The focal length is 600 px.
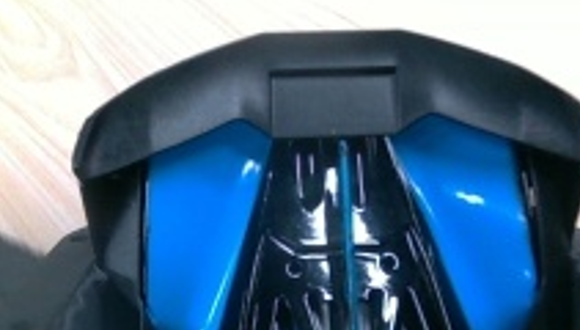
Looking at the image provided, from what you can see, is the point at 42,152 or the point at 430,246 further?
the point at 42,152

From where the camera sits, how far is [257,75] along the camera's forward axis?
3.02 inches

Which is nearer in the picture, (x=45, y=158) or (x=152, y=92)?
(x=152, y=92)

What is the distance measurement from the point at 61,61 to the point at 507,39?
0.211 metres

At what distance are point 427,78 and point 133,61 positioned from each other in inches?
9.34

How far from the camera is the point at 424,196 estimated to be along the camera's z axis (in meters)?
0.076

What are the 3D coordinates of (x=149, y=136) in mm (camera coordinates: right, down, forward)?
(-18, -4, 76)

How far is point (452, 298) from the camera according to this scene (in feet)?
0.244

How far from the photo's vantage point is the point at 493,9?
0.959ft

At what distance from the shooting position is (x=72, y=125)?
0.885ft

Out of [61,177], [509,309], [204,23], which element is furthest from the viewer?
[204,23]

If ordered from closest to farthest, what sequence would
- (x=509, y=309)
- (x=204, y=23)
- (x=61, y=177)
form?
(x=509, y=309) → (x=61, y=177) → (x=204, y=23)

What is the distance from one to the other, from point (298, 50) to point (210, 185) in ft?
0.067

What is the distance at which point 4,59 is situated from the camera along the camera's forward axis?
0.989 feet

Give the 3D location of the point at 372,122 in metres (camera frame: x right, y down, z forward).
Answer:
(0.010, -0.005, 0.077)

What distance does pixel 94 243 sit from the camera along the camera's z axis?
7.8 centimetres

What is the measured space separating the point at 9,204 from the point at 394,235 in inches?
8.45

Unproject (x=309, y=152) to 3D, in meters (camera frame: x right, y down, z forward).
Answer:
(0.002, -0.001, 0.077)

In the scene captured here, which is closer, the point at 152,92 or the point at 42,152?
the point at 152,92

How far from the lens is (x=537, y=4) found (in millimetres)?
292

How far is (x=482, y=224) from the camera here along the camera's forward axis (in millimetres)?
75

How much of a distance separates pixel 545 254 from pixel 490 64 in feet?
0.082
